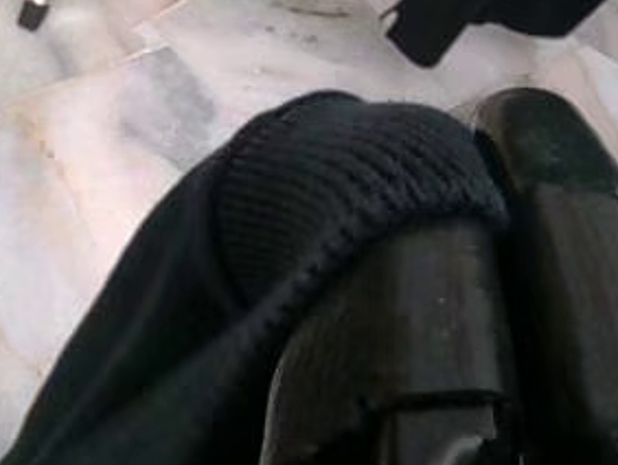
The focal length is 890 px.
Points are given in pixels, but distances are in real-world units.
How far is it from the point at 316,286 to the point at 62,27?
3.264 feet

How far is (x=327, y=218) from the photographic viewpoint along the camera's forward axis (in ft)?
0.225

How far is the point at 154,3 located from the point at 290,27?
0.171 meters

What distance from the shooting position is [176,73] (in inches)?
39.99

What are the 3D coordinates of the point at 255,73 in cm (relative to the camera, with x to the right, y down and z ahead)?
(-6.1, -19.0, 105.5)

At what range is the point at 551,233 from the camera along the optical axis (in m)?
0.065

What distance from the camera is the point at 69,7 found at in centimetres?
101.1

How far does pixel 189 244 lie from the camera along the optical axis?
0.088 metres

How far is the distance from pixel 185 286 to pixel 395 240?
0.030m

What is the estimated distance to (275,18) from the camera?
3.649 ft

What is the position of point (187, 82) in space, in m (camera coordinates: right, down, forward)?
(-0.136, -0.172, 1.015)

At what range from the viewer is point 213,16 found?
1080 mm

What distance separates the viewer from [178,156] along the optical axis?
96.1 cm

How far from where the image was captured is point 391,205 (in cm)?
6.5

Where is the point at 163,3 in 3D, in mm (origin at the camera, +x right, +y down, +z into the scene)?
(-172, -275, 1061)
